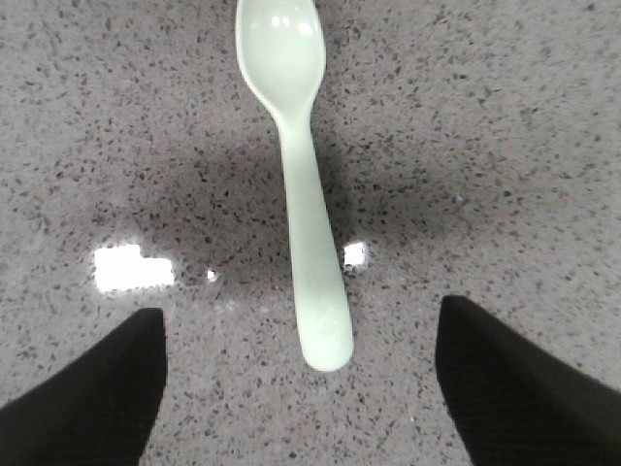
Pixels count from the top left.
From the fingertips, how far forward (along the gripper axis) is the spoon at 278,36 (cm)?

9

Alignment to the spoon at 278,36, two components please: lateral and vertical. I need it in cm. Use signs: + is right and down.

[-1, -7]

